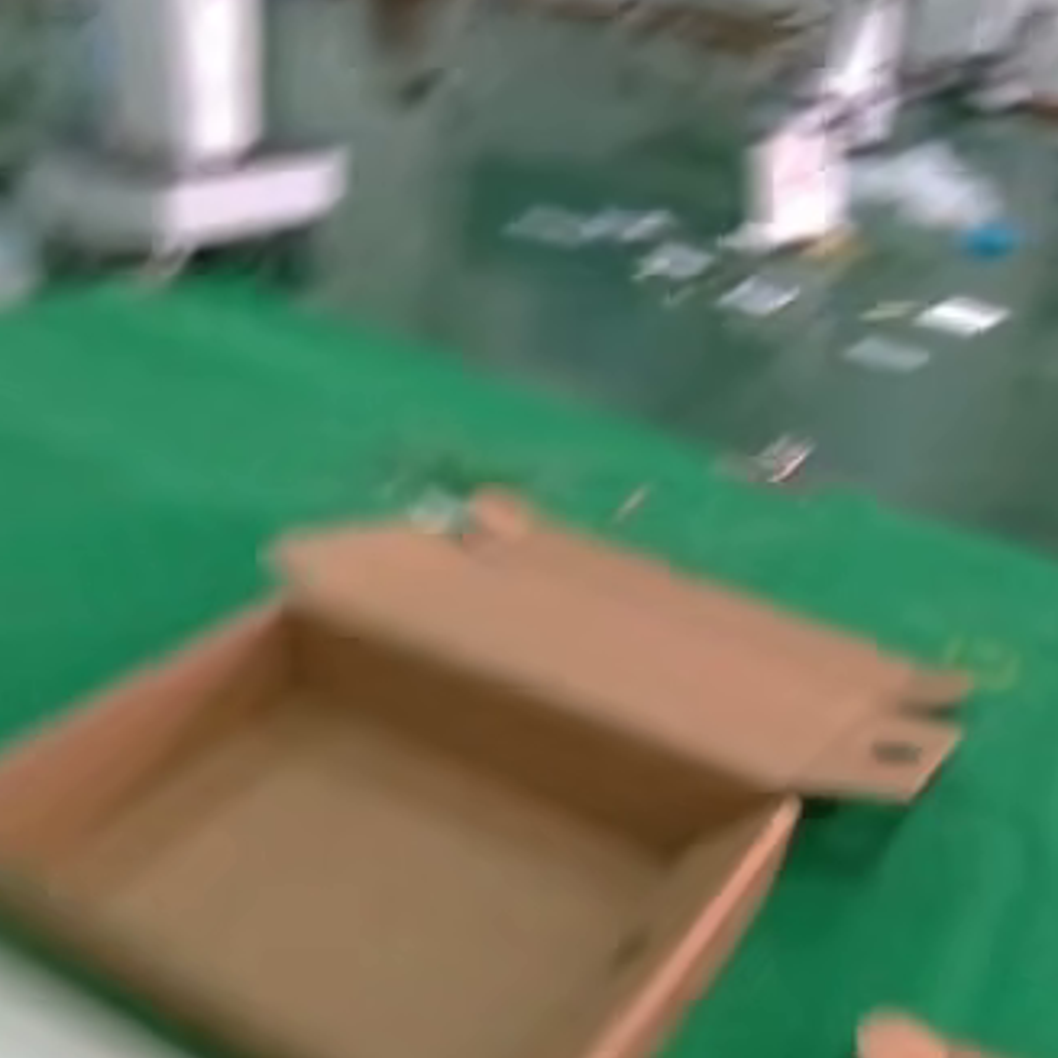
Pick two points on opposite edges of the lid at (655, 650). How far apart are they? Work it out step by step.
Physical size ≈ 32.1 cm
Edge pixels: (337, 530), (942, 760)
Size in the image = √((942 - 337)² + (760 - 530)²) = 647 px
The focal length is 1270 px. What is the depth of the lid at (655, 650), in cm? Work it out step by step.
Distance = focal length × physical size / size in the image = 1270 × 32.1 / 647 = 63.0 cm
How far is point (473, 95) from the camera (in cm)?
511.5
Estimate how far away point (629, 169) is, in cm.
454.4
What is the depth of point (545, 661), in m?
0.56
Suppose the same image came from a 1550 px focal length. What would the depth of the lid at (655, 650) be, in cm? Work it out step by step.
Distance = focal length × physical size / size in the image = 1550 × 32.1 / 647 = 76.9 cm
